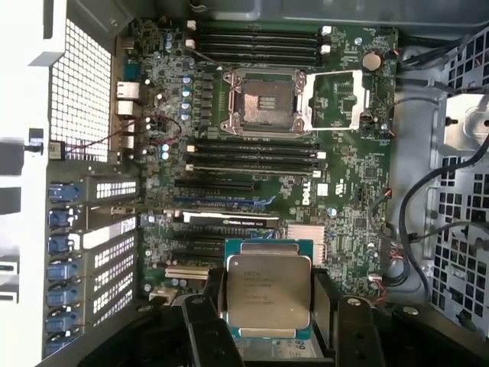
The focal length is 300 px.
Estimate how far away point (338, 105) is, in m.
0.342
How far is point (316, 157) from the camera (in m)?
0.332
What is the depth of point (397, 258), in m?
0.342
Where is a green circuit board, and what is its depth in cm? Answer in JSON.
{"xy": [316, 173], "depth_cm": 32.8}
